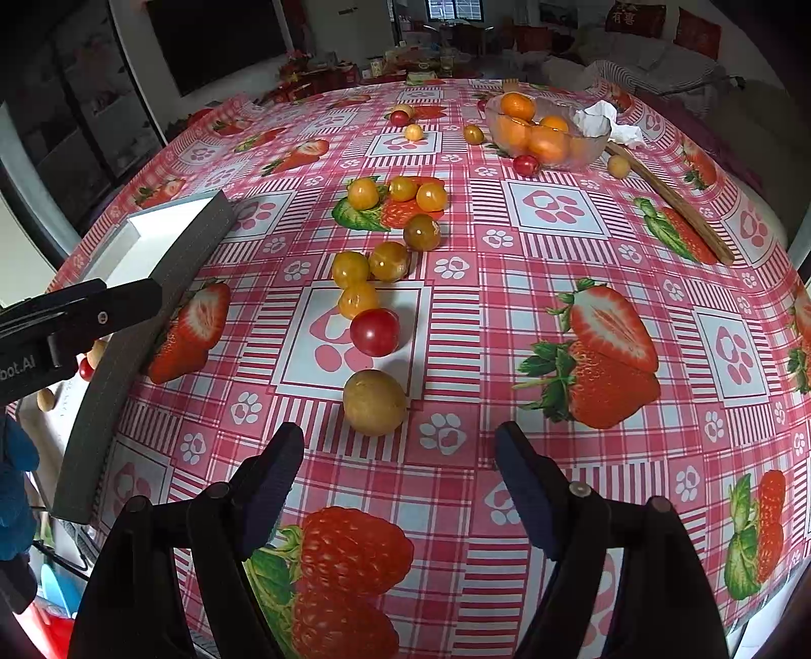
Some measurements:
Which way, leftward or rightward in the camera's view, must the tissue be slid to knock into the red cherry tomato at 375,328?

Leftward

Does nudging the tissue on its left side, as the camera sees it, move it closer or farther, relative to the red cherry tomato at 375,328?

Farther

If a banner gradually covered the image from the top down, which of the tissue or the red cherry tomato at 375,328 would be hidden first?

The tissue

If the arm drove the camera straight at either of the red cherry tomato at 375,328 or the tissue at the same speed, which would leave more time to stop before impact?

The tissue

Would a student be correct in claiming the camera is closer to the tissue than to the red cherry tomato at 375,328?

No

